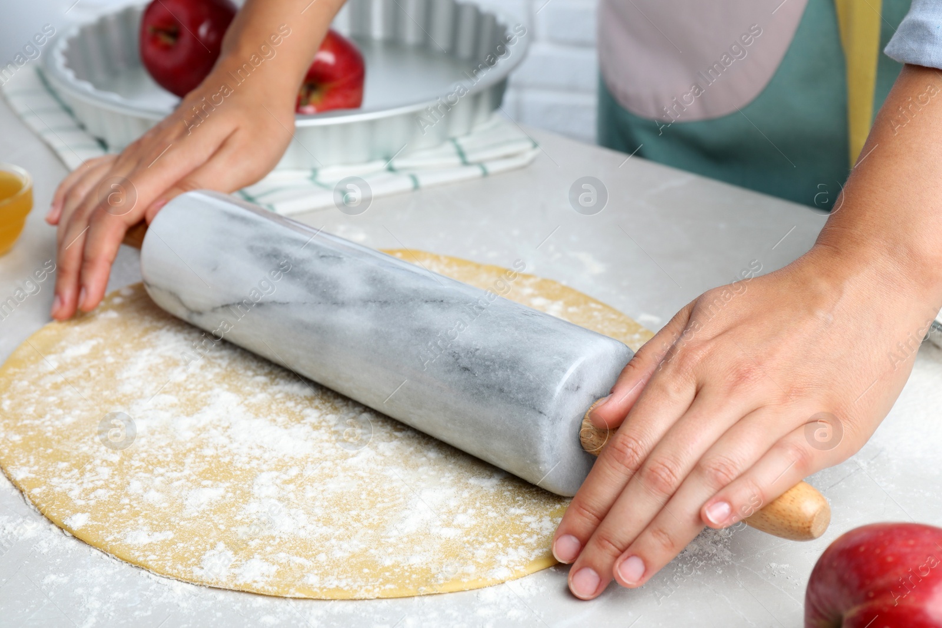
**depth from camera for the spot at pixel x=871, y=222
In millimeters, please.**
Roughly 584 mm from the viewpoint.

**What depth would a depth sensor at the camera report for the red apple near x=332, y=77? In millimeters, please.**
Around 950 mm.

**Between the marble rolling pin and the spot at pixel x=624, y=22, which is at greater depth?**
The spot at pixel x=624, y=22 is more distant.

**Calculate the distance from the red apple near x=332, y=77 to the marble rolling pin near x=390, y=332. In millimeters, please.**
~368 mm

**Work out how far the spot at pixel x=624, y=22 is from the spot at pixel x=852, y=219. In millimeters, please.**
The distance is about 448 mm.

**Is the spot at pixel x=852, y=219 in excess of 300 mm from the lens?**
Yes

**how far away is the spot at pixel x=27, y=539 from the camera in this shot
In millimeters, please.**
Its depth is about 591 mm.

